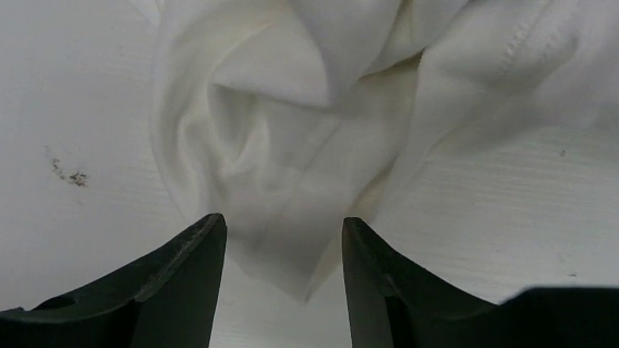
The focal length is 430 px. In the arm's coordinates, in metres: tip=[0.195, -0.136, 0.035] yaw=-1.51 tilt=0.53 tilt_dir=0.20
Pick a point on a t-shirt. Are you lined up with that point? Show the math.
T-shirt: at (279, 126)
Going straight down, the gripper lands at: (287, 198)
Offset right in the picture ≈ -0.002 m
Offset up in the picture ≈ 0.029 m
Picture right, in the arm's axes = (cos(yaw), sin(yaw)) = (cos(-1.51), sin(-1.51)) = (0.061, -0.998)
Picture up, in the arm's axes = (-sin(yaw), cos(yaw)) = (0.998, 0.061)
Move = offset right × picture right + offset up × picture up = -0.002 × (0.061, -0.998) + 0.029 × (0.998, 0.061) = (0.029, 0.004) m
Target = tip + move = (0.195, -0.136) + (0.029, 0.004) = (0.224, -0.132) m
Distance to move = √(0.029² + 0.004²) = 0.029 m
Lined up (within 0.02 m)? 0.029 ≥ 0.02, so no
